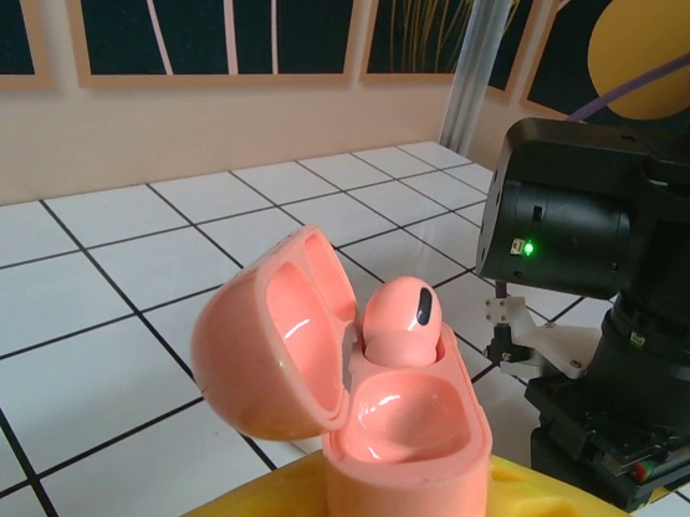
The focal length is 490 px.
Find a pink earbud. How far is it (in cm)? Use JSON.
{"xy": [402, 322], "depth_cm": 8.6}
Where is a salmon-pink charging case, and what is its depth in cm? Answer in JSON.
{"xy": [408, 438], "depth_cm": 6.8}
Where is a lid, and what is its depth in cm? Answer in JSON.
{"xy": [266, 359], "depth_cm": 5.2}
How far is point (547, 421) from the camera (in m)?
0.266
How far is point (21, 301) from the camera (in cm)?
35.1
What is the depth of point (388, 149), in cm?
77.2
